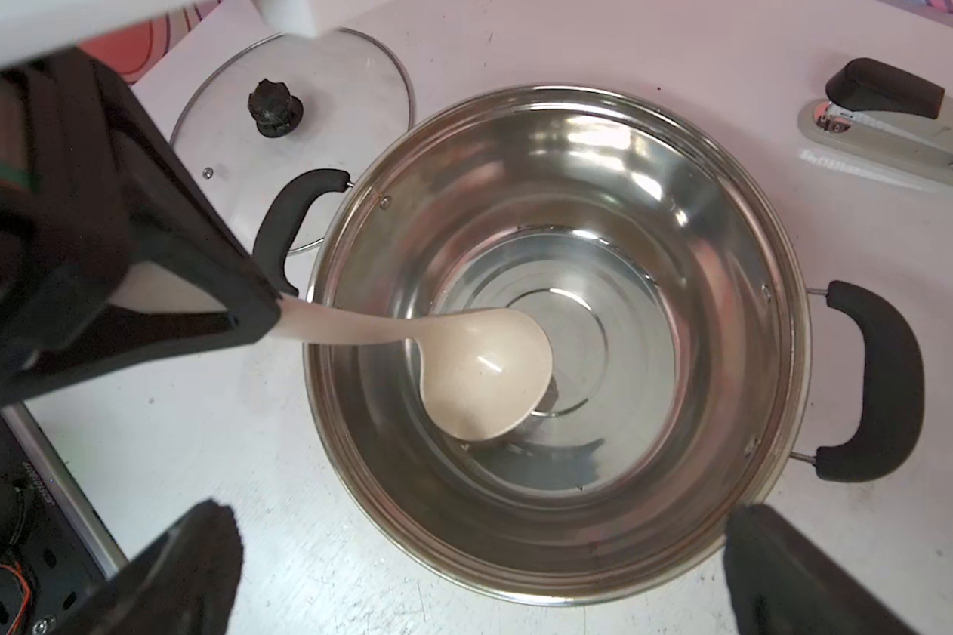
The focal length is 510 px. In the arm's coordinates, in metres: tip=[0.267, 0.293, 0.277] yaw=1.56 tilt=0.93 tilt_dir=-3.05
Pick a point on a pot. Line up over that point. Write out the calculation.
Pot: pixel (557, 203)
Where the gripper would land: (539, 524)
Offset right in the image ≈ 0.019 m
Offset up in the image ≈ 0.205 m
Image right, in the arm's axes = (cos(yaw), sin(yaw)) = (cos(1.56), sin(1.56)) = (0.011, 1.000)
Image up, in the arm's axes = (-sin(yaw), cos(yaw)) = (-1.000, 0.011)
Move = offset right · image right + offset up · image up = 0.019 · (0.011, 1.000) + 0.205 · (-1.000, 0.011) = (-0.205, 0.021) m
Goal = tip + move = (0.267, 0.293) + (-0.205, 0.021) = (0.062, 0.314) m
Distance to move = √((-0.205)² + 0.021²) = 0.206 m
Lined up before moving (within 0.02 m)? 0.206 ≥ 0.02, so no
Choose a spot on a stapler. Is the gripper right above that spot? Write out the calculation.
Stapler: pixel (889, 118)
Where the gripper would land: (539, 524)
Offset right in the image ≈ 0.258 m
Offset up in the image ≈ 0.246 m
Image right, in the arm's axes = (cos(yaw), sin(yaw)) = (cos(1.56), sin(1.56)) = (0.011, 1.000)
Image up, in the arm's axes = (-sin(yaw), cos(yaw)) = (-1.000, 0.011)
Move = offset right · image right + offset up · image up = 0.258 · (0.011, 1.000) + 0.246 · (-1.000, 0.011) = (-0.243, 0.261) m
Goal = tip + move = (0.267, 0.293) + (-0.243, 0.261) = (0.024, 0.554) m
Distance to move = √((-0.243)² + 0.261²) = 0.357 m
Lined up (within 0.02 m)? 0.357 ≥ 0.02, so no
